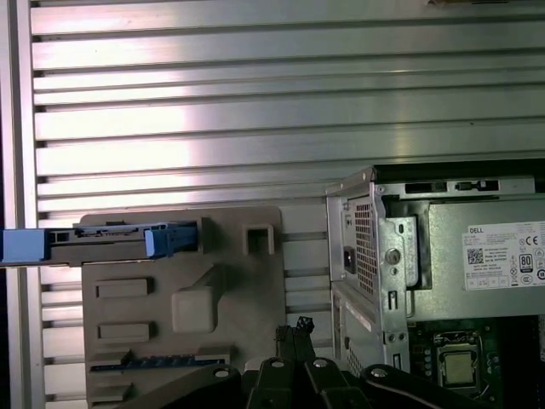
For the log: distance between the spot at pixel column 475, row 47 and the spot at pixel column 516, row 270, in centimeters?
29 cm.
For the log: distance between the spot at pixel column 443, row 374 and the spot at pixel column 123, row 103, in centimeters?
46 cm.
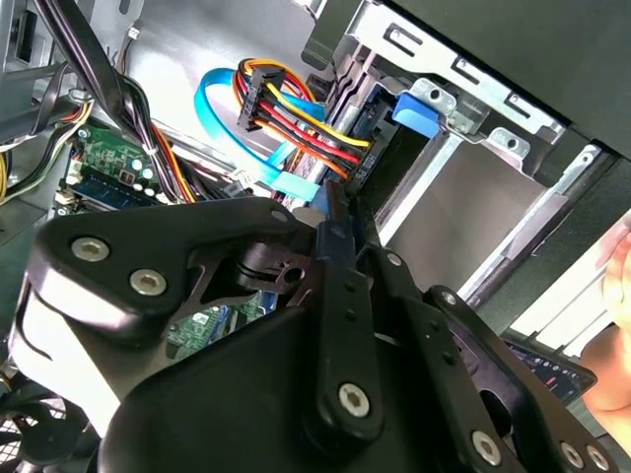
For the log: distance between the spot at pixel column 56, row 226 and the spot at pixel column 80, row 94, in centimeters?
21 cm.
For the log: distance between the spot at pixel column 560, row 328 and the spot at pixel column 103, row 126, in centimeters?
46 cm.
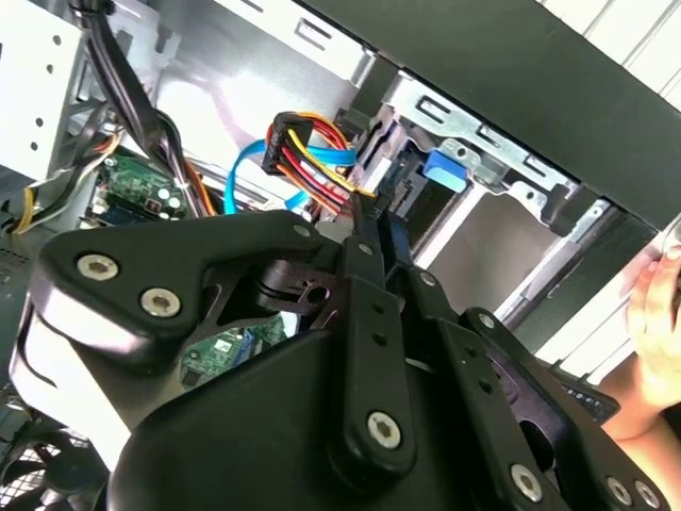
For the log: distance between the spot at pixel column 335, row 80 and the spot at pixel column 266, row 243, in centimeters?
23 cm.
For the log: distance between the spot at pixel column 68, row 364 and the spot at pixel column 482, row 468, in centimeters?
7 cm.
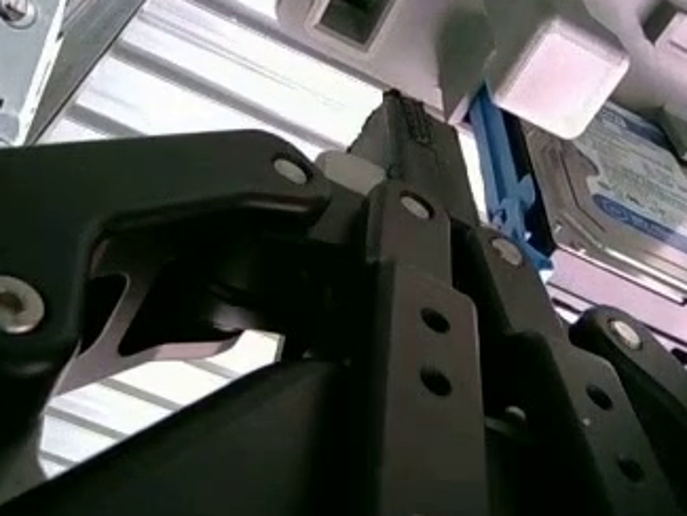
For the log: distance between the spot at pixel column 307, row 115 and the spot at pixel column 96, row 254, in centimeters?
31 cm.
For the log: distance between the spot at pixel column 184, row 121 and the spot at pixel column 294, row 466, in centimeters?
33 cm.
